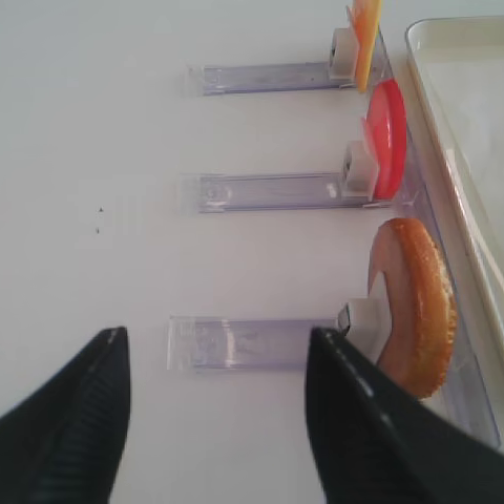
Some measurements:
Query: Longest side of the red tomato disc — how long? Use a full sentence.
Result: End to end, the red tomato disc spans about 8.0 centimeters.
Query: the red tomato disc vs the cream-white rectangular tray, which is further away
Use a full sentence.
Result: Of the red tomato disc and the cream-white rectangular tray, the camera is farther from the cream-white rectangular tray.
